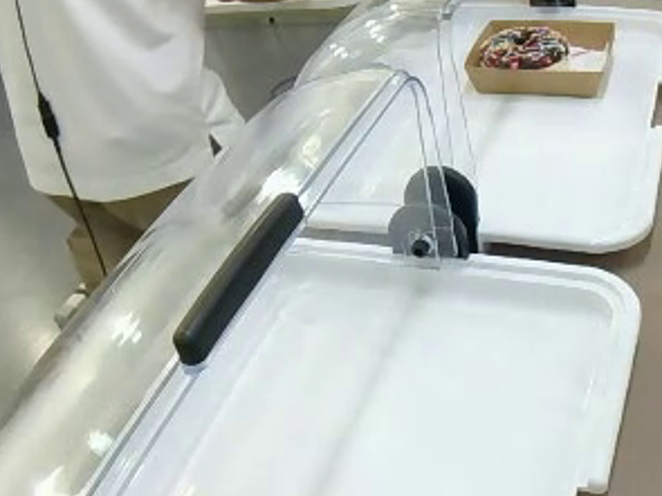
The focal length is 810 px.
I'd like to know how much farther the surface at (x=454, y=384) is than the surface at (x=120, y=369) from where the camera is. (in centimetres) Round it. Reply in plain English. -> Roughly 20 cm.
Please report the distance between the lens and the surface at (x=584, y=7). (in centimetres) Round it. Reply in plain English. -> Maybe 91 cm.
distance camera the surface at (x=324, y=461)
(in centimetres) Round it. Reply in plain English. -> I'd say 48 cm.
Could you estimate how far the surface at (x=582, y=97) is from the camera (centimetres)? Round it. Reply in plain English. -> It's 77 cm away.
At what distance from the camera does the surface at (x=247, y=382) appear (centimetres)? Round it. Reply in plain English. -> 55 cm from the camera.
